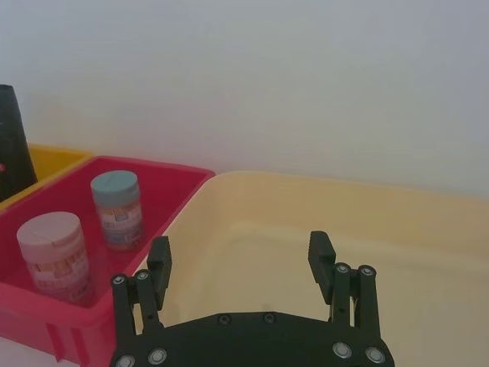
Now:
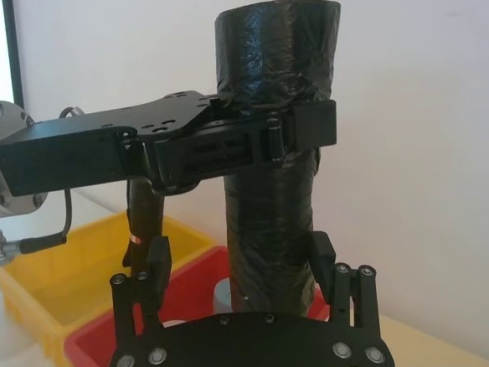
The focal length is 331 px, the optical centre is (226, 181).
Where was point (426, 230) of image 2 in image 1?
[275, 84]
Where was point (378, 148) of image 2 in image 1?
[219, 12]
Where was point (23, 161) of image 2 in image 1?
out of view
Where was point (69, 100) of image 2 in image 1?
out of view
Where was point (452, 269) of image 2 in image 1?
[301, 114]
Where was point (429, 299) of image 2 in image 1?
[290, 148]
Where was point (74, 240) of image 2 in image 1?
out of view
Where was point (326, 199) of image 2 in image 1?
[187, 79]
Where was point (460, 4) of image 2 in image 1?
out of view
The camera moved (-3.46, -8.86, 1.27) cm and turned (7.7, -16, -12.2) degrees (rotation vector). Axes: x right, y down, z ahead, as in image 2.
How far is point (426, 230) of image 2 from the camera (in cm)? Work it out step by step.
Same point in image 1: (275, 84)
Lens distortion: small
With the camera's turn undone = (275, 84) rotated by (-7.7, 16, 12.2) degrees = (389, 147)
Shift in y = 147 - 230 = -83 px
Pixels from centre = 147 - 181 = -34 px
Depth = (focal length * move down - pixels from centre * move ahead) / shift = (331 * (-8.86) - (-34) * 1.27) / (-83) = (-2932.66 - (-43.18)) / (-83) = -2889.48 / (-83) = 34.8 cm
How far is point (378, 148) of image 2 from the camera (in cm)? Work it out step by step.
Same point in image 1: (219, 12)
Lens distortion: small
With the camera's turn undone = (219, 12) rotated by (-7.7, 16, 12.2) degrees = (342, 70)
Shift in y = 70 - 148 = -78 px
Pixels from centre = 70 - 181 = -111 px
Depth = (focal length * move down - pixels from centre * move ahead) / shift = (331 * (-8.86) - (-111) * 1.27) / (-78) = (-2932.66 - (-140.97)) / (-78) = -2791.69 / (-78) = 35.8 cm
